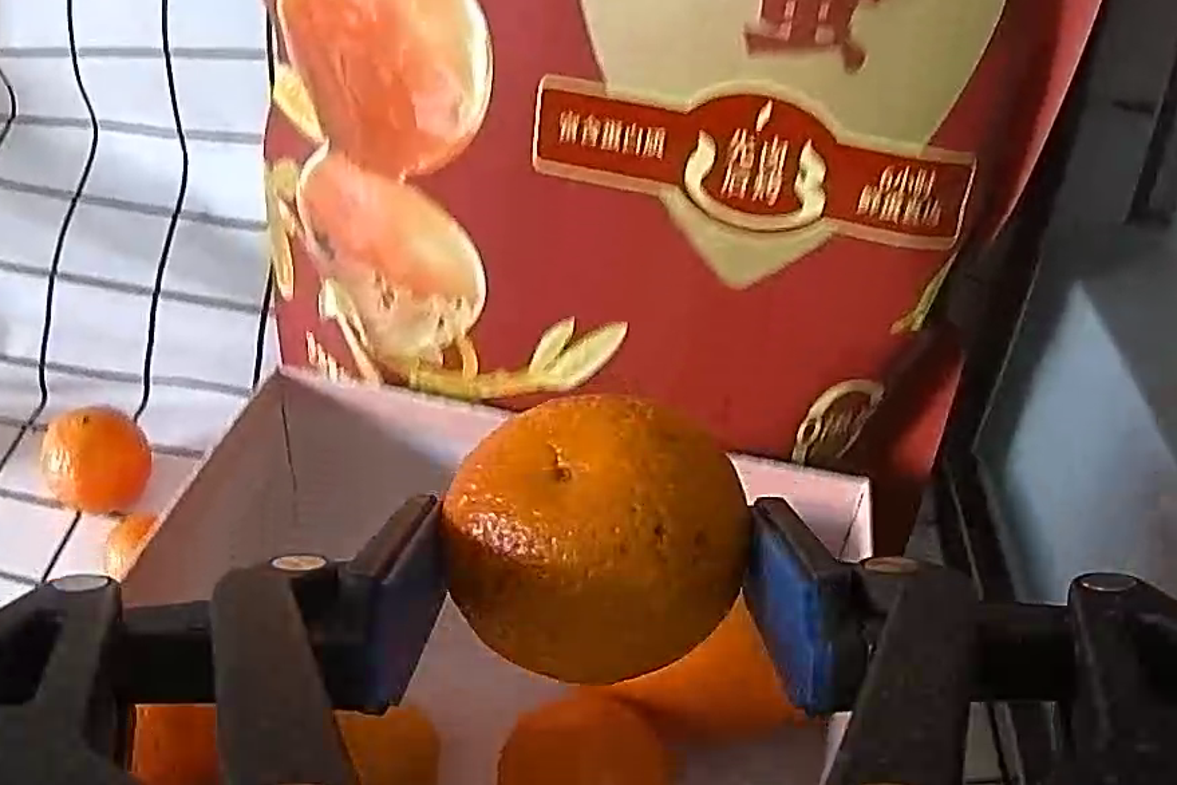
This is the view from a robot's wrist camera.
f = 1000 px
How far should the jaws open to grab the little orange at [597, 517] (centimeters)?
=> 3.9 centimeters
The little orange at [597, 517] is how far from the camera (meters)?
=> 0.118 meters
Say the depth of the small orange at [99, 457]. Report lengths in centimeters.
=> 32.3 centimeters
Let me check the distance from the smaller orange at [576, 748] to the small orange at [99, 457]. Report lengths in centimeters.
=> 20.2 centimeters
